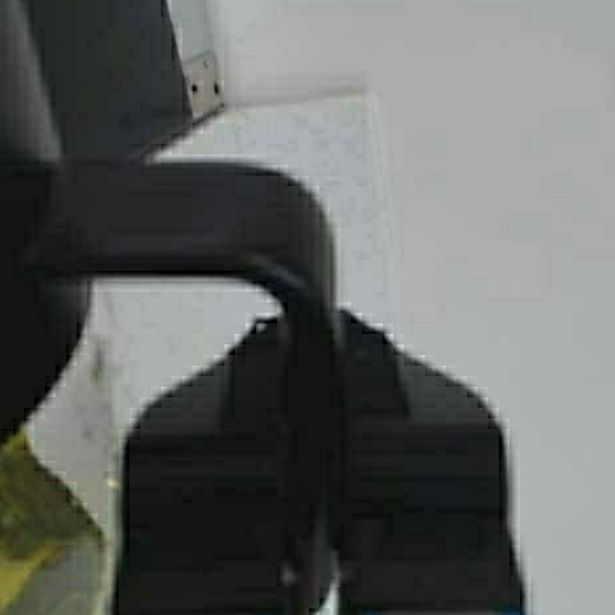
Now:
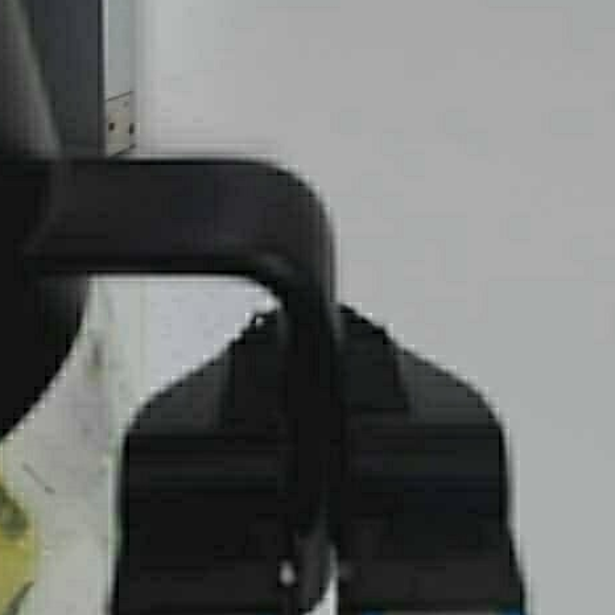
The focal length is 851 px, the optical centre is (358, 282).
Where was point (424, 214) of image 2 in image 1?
[521, 106]
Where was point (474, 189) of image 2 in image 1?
[571, 67]
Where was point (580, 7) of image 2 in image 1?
out of view
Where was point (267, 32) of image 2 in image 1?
out of view
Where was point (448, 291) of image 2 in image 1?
[563, 184]
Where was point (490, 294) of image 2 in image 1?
[610, 180]
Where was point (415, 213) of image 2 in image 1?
[511, 107]
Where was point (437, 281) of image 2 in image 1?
[549, 177]
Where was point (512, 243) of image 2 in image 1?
out of view
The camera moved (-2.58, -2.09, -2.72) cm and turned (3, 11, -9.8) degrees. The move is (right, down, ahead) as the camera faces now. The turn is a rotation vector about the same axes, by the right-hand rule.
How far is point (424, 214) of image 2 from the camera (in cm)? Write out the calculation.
Same point in image 1: (521, 106)
Lens distortion: small
With the camera's turn undone = (521, 106) rotated by (-3, -11, 9.8) degrees = (379, 171)
Shift in x = 379 - 424 = -45 px
Pixels from centre = 379 - 358 = 21 px
Depth = (focal length * move right - pixels from centre * move ahead) / shift = (851 * (-2.58) - 21 * (-2.72)) / (-45) = (-2195.58 - (-57.12)) / (-45) = -2138.46 / (-45) = 47.5 cm
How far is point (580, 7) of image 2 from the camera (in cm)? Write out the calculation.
Same point in image 1: out of view, so can't triangulate
Estimated depth: about 43.3 cm
